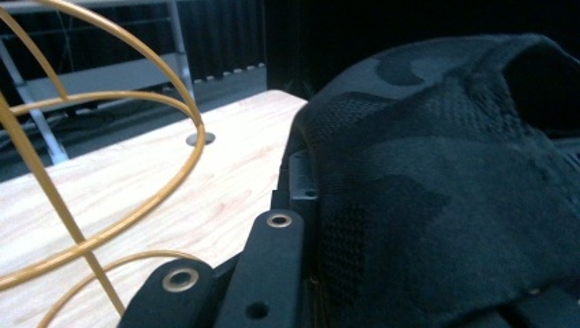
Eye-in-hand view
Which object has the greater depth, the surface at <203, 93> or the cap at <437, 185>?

The surface at <203, 93>

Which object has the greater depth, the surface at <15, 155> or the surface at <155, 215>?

The surface at <15, 155>

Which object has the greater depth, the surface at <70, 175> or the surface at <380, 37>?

The surface at <380, 37>

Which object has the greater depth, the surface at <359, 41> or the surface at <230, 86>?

The surface at <230, 86>

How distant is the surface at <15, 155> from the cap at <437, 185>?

About 7.0 ft

